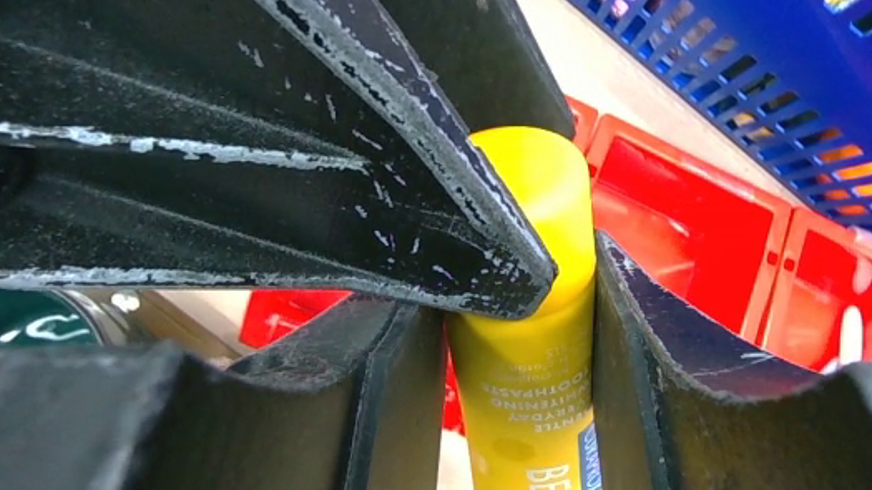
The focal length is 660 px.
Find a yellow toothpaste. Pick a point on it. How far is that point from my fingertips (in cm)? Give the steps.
Where the fingertips would meet: pixel (518, 241), depth: about 14.9 cm
Yellow toothpaste: pixel (537, 328), depth: about 11.1 cm
Forward = object depth - fingertip depth = 11.1 - 14.9 = -3.8 cm
Right of the fingertips: about 0.4 cm
Down from the fingertips: about 1.0 cm
Total distance = sqrt(forward^2 + right^2 + down^2) = sqrt((-3.8)^2 + 0.4^2 + 1.0^2) = 3.9 cm
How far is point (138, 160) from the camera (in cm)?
8.2
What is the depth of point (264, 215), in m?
0.088
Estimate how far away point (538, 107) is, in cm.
11.5
